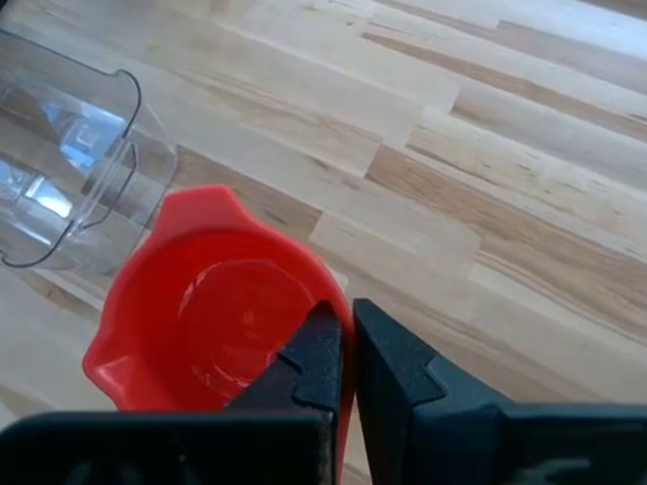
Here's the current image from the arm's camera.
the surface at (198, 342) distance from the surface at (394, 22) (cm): 42
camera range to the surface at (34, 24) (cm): 48
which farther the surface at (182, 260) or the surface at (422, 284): surface at (422, 284)
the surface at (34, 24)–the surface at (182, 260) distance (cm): 54
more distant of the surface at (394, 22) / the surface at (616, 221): surface at (394, 22)
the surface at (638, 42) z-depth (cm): 41
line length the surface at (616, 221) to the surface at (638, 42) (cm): 18
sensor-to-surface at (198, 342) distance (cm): 12
